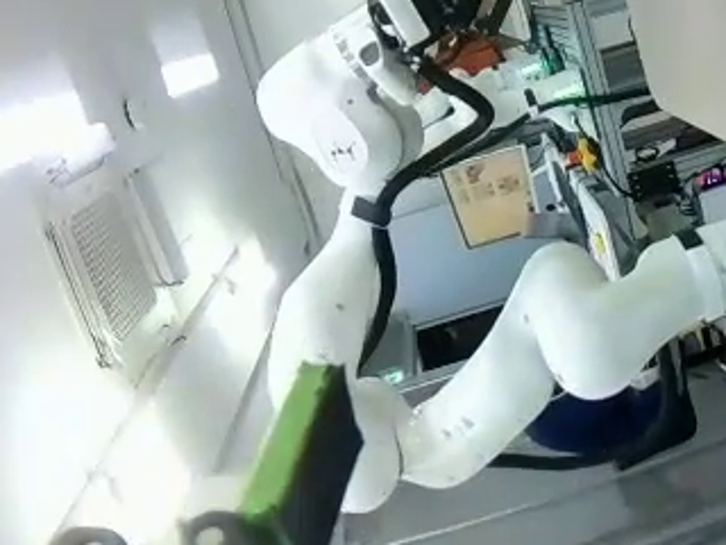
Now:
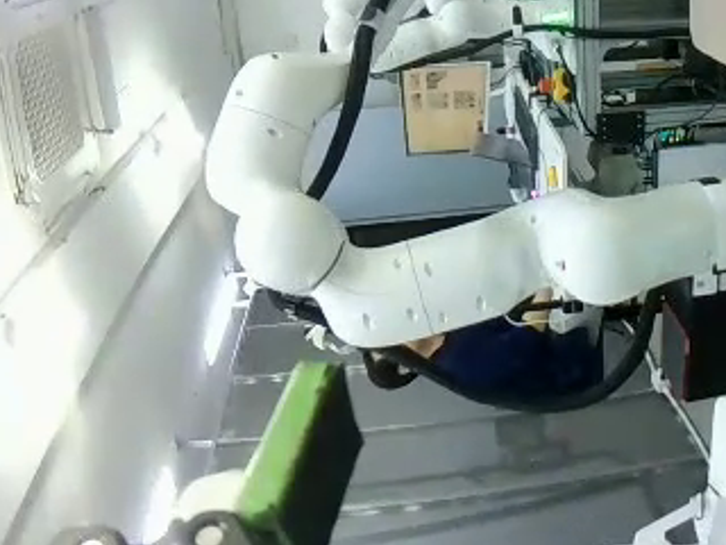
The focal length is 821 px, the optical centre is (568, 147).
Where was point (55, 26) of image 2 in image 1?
[105, 194]
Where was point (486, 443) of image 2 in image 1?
[612, 507]
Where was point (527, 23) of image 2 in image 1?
[541, 103]
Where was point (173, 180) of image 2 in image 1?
[254, 313]
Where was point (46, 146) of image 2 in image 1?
[119, 308]
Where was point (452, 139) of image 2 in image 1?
[506, 224]
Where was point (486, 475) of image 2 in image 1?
[619, 538]
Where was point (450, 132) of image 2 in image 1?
[503, 218]
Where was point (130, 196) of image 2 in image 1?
[213, 339]
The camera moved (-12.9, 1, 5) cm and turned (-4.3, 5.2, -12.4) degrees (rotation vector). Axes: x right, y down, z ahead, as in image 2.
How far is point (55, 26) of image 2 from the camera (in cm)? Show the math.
Match in image 1: (105, 194)
Lens distortion: too large to triangulate
Depth by eye ~ 308.0 cm
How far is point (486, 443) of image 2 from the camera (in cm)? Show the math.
Match in image 1: (612, 507)
Lens distortion: too large to triangulate
Depth by eye ~ 449.5 cm
